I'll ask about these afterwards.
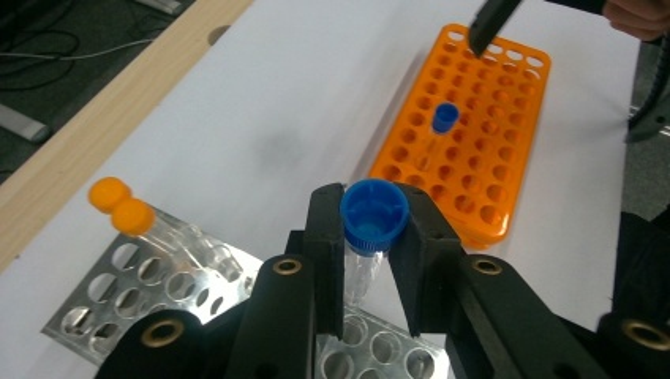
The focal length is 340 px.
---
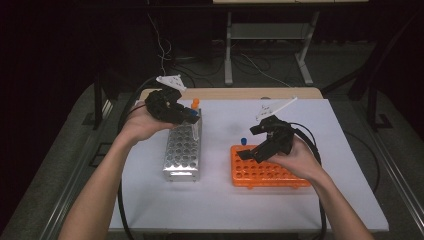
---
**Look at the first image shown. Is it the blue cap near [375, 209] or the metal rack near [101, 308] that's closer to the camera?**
The blue cap.

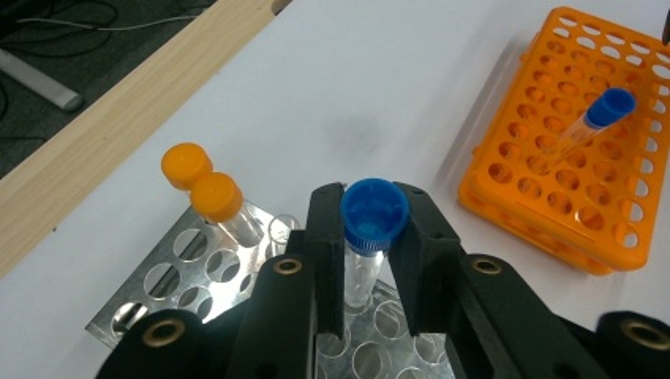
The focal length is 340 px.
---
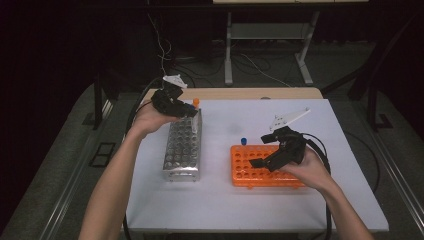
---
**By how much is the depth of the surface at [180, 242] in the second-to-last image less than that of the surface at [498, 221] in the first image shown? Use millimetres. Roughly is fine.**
90 mm.

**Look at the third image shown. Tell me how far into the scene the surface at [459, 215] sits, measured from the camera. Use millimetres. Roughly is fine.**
Roughly 286 mm.

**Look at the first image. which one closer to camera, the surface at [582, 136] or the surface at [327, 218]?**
The surface at [327, 218].

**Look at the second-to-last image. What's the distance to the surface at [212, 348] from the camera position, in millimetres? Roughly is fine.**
Roughly 61 mm.

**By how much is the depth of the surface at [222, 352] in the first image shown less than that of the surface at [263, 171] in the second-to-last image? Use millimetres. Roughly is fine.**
238 mm.

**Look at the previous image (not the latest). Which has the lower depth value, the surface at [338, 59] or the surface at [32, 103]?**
The surface at [338, 59].

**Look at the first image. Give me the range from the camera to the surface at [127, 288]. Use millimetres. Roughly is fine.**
Roughly 228 mm.

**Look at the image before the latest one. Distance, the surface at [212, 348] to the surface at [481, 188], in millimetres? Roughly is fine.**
Roughly 226 mm.

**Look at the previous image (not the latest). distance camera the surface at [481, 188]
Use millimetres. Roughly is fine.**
Roughly 246 mm.

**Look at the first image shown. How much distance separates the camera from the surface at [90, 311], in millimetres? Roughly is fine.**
Roughly 223 mm.

